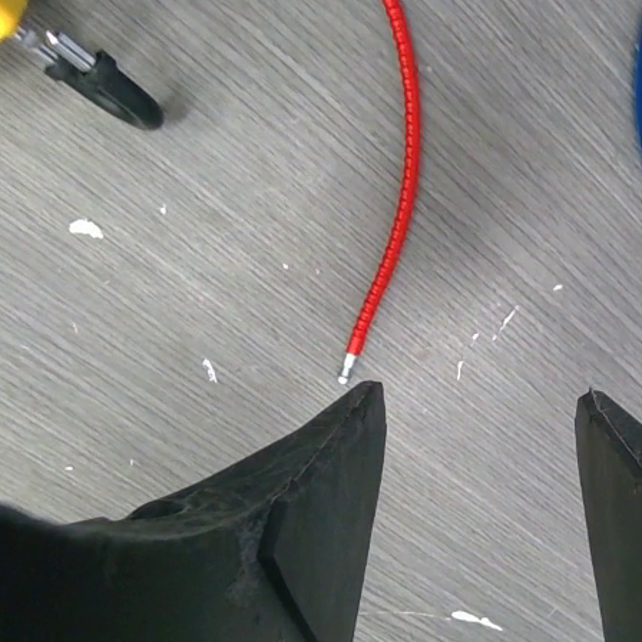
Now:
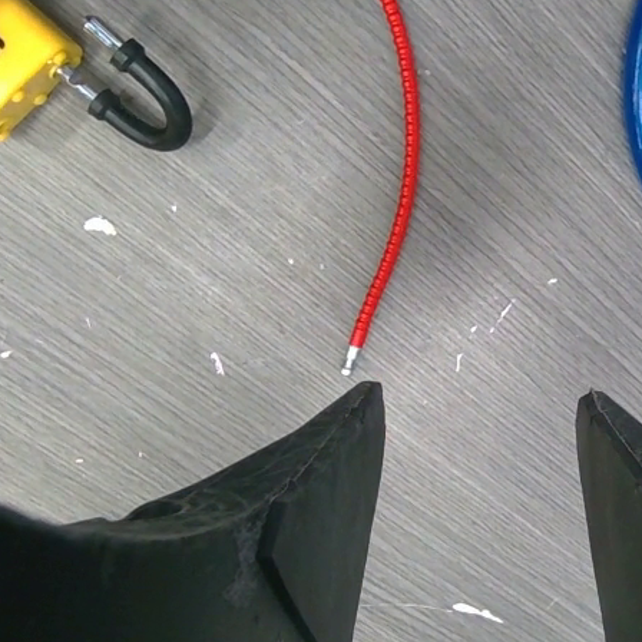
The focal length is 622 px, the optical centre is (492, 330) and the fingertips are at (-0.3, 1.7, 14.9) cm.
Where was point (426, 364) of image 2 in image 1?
[425, 372]
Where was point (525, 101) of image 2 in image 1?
[531, 99]
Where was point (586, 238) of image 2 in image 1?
[594, 243]
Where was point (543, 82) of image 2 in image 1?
[551, 79]
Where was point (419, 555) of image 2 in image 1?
[417, 563]
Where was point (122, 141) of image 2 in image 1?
[107, 139]
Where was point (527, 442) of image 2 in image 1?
[528, 450]
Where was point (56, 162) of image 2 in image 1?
[38, 161]
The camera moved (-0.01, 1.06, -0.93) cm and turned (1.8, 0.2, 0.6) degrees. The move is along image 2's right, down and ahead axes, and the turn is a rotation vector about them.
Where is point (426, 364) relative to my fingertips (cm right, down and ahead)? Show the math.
Match in image 1: (425, 372)
Lens distortion: small
With the camera's turn undone = (425, 372) rotated by (-1.8, -0.2, -0.6) degrees = (423, 392)
Disparity in y = 392 - 364 = 28 px
Pixels from centre = 392 - 330 = 62 px
Depth = (focal length · move down - pixels from centre · move ahead) / disparity = (622 · 1.06 - 62 · (-0.93)) / 28 = (659.32 - (-57.66)) / 28 = 716.98 / 28 = 25.6 cm
Right of the camera = (x - centre x) · depth / focal length = (426 - 492) · 25.6 / 622 = -2.7 cm
Down from the camera = (y - centre y) · depth / focal length = (364 - 330) · 25.6 / 622 = 1.4 cm
From the fingertips = (right, down, depth) - fingertips = (-2.7, 1.4, 25.6) - (-0.3, 1.7, 14.9) = (-2.4, -0.3, 10.7) cm
If I closed now, would that point be between the fingertips? no
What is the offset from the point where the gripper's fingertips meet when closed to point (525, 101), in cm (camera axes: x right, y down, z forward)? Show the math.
Match in image 1: (531, 99)
Lens distortion: small
With the camera's turn undone = (531, 99) rotated by (-1.8, -0.2, -0.6) degrees = (526, 121)
Disparity in y = 121 - 101 = 20 px
Pixels from centre = 121 - 330 = -209 px
Depth = (focal length · move down - pixels from centre · move ahead) / disparity = (622 · 1.06 - (-209) · (-0.93)) / 20 = (659.32 - 194.37) / 20 = 464.95 / 20 = 23.2 cm
Right of the camera = (x - centre x) · depth / focal length = (525 - 492) · 23.2 / 622 = 1.2 cm
Down from the camera = (y - centre y) · depth / focal length = (101 - 330) · 23.2 / 622 = -8.5 cm
From the fingertips = (right, down, depth) - fingertips = (1.2, -8.5, 23.2) - (-0.3, 1.7, 14.9) = (1.5, -10.2, 8.3) cm
If I closed now, would that point be between the fingertips? no
